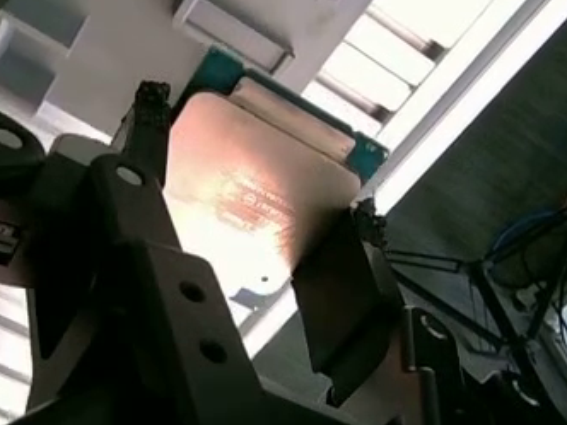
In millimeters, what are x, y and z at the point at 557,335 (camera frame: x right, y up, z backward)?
(445, -202, -1166)

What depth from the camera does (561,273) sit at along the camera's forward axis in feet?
3.92

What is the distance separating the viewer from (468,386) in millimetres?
114

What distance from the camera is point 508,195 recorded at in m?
1.43

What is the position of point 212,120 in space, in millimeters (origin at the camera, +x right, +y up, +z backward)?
(-14, 18, -134)

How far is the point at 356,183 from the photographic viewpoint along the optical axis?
0.15 m

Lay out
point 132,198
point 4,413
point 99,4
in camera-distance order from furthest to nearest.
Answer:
1. point 4,413
2. point 99,4
3. point 132,198

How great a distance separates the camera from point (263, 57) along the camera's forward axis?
0.32 meters

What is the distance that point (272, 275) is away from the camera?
0.16 metres

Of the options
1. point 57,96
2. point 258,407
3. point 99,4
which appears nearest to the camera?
point 258,407

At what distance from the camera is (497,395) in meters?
0.11

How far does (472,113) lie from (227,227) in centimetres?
24.7

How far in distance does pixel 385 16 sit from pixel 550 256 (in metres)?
1.21

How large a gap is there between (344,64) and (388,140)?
1.98 inches

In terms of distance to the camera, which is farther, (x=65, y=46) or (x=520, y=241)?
(x=520, y=241)

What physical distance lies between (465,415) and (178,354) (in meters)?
0.04

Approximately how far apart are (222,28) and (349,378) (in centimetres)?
21.9

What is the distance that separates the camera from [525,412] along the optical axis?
0.357ft

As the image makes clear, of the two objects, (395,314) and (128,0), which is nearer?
(395,314)

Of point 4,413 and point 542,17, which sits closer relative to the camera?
point 542,17

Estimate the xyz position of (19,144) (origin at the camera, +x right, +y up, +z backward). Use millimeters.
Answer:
(-41, 11, -102)

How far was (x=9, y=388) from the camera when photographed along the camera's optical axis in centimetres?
44.4

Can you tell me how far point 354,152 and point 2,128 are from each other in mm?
71
